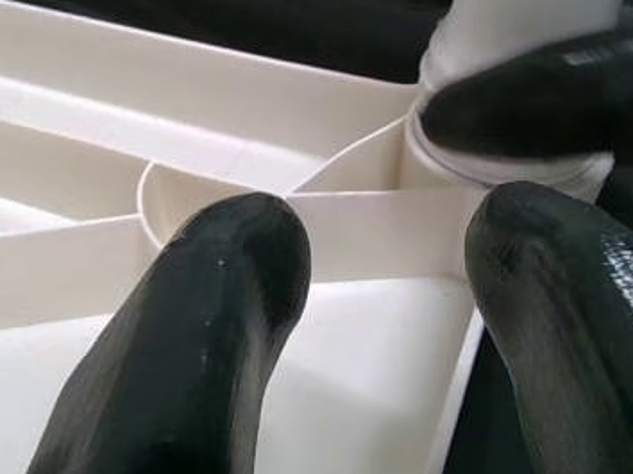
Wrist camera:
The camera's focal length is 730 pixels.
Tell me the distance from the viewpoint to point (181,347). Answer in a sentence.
Point (181,347) sits about 2.5 inches away.
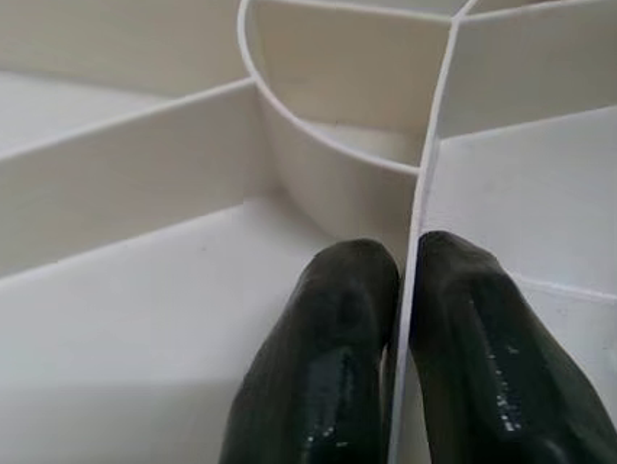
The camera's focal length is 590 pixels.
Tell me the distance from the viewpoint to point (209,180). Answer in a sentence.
Point (209,180) sits about 4.9 inches away.
